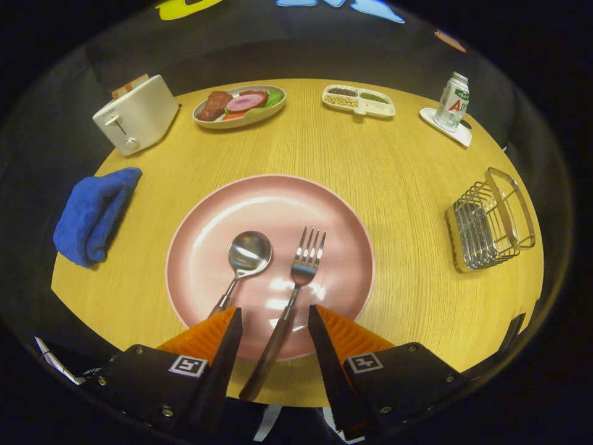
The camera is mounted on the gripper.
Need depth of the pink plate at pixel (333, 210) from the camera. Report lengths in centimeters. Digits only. 19.8
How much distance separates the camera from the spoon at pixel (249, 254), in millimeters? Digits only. 182
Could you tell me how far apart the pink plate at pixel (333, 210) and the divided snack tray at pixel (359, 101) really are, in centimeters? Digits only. 31.6
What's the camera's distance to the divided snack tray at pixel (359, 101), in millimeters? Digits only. 328
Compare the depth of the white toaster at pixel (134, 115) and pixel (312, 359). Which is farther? white toaster at pixel (134, 115)
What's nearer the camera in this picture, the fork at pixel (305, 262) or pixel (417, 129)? fork at pixel (305, 262)
